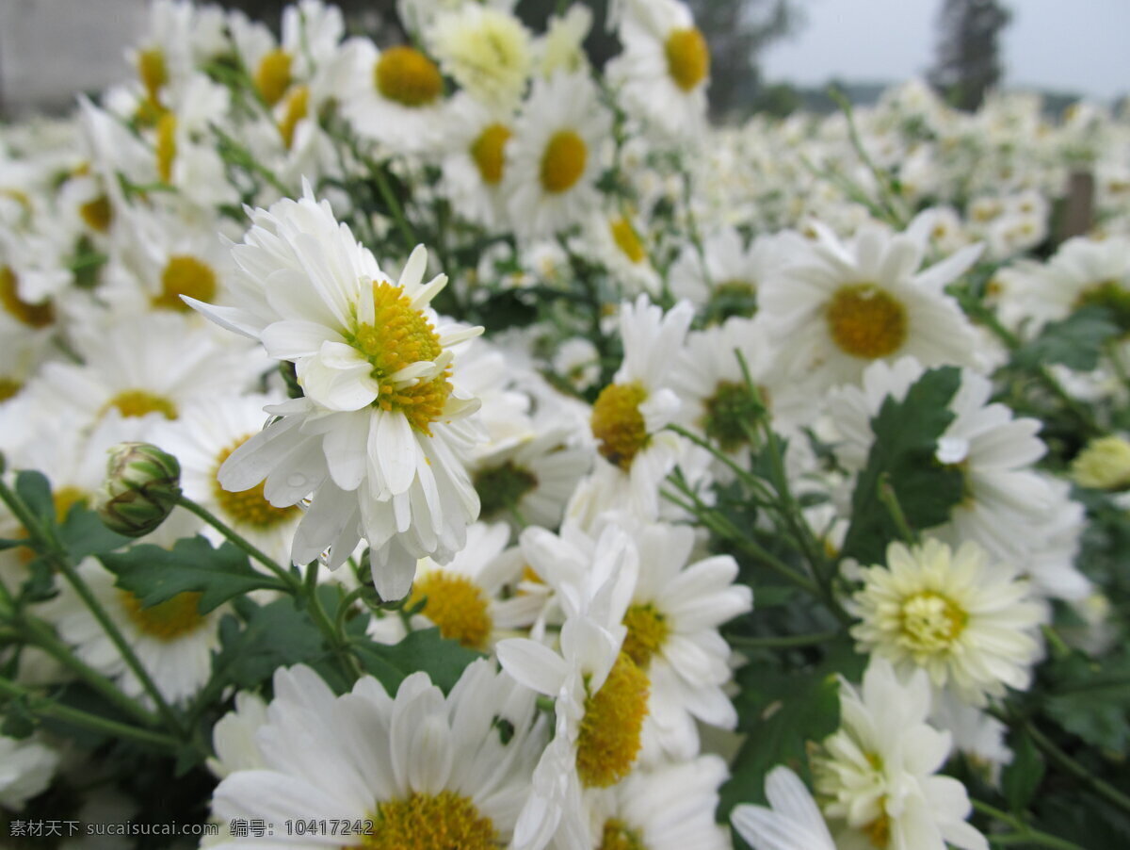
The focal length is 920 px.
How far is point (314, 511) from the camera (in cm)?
8.7
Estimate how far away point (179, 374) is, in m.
0.189
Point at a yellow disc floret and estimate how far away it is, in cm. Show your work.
Pixel: (401, 351)
Edges: (378, 282), (429, 435)
Size in pixels = √((429 - 378)² + (435 - 282)²) = 161 px
True size ≈ 1.6 cm
Distance = focal length × true size / size in pixels = 920 × 1.6 / 161 = 9.1 cm
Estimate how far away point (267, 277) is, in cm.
8.4
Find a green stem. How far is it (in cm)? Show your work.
Pixel: (241, 543)
Edges: (181, 497), (298, 587)
Size in pixels = √((298 - 181)² + (587 - 497)²) = 148 px
True size ≈ 1.7 cm
Distance = focal length × true size / size in pixels = 920 × 1.7 / 148 = 10.6 cm
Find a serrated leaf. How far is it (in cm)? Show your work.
Pixel: (905, 468)
Edges: (869, 563), (944, 367)
Size in pixels = √((944 - 869)² + (563 - 367)²) = 210 px
True size ≈ 3.4 cm
Distance = focal length × true size / size in pixels = 920 × 3.4 / 210 = 14.9 cm
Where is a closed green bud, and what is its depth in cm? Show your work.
Pixel: (137, 488)
Edges: (118, 532), (156, 447)
Size in pixels = √((156 - 118)² + (532 - 447)²) = 93 px
True size ≈ 1.1 cm
Distance = focal length × true size / size in pixels = 920 × 1.1 / 93 = 10.9 cm
